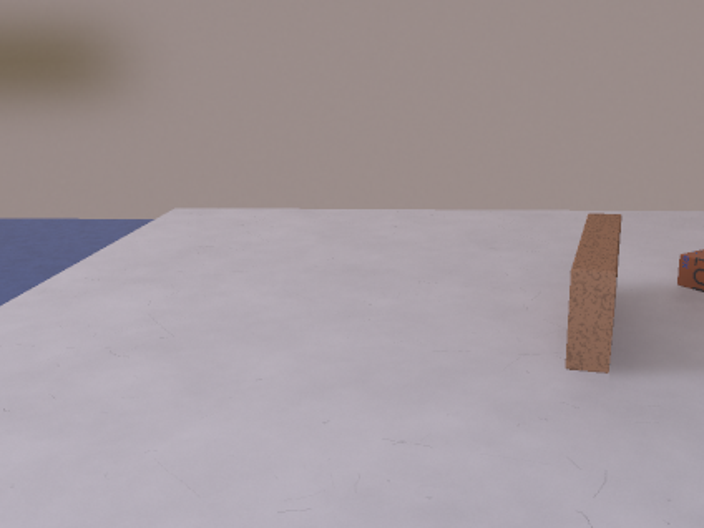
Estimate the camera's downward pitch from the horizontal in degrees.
about 15 deg
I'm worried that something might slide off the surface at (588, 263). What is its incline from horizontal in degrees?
about 1 deg
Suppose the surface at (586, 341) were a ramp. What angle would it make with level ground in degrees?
about 90 deg
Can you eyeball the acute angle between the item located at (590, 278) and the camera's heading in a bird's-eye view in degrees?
about 20 deg
